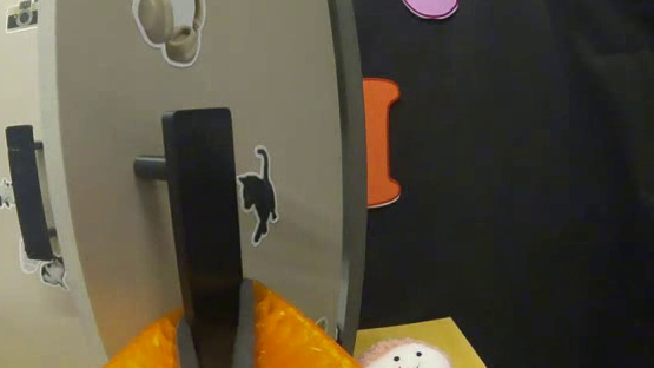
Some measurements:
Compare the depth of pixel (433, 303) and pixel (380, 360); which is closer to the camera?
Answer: pixel (380, 360)
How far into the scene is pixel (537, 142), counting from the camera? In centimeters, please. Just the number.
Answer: 87.6
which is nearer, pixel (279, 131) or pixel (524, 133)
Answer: pixel (279, 131)
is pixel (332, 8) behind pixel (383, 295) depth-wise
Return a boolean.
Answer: False
